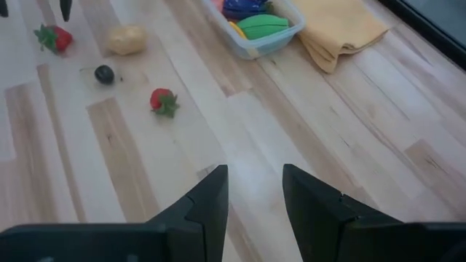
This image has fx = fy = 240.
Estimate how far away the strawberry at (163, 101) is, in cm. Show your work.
Real size: about 3.8 cm
Edges: (150, 98), (178, 106)
Size in the image = sqrt((178 - 150)^2 + (106 - 98)^2) = 29 px
Distance from the camera = focal length * real size / size in the image = 240 * 3.8 / 29 = 31.4 cm
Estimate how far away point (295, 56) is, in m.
0.395
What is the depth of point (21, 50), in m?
0.352
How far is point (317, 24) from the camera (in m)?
0.373
